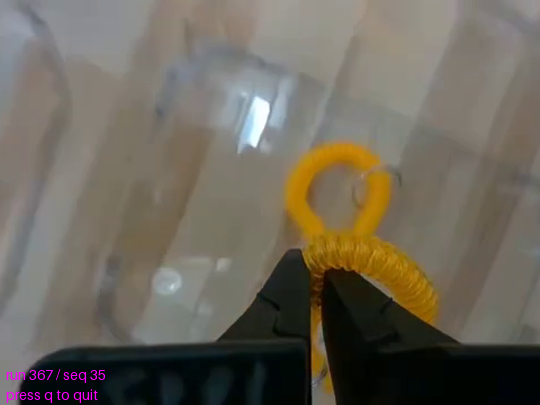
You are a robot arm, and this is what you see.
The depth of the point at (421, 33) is 7.1 inches.
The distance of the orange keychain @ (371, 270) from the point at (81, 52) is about 5.7 inches.
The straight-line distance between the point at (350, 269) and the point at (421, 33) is 5.8 inches.
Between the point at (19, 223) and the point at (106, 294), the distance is 1.8 inches.
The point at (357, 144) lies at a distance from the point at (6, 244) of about 6.5 inches.
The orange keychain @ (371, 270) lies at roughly 3.7 inches from the camera.
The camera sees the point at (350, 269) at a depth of 3.7 inches.
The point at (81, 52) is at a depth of 6.0 inches.
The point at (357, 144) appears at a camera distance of 7.2 inches.
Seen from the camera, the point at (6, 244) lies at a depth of 6.2 inches.
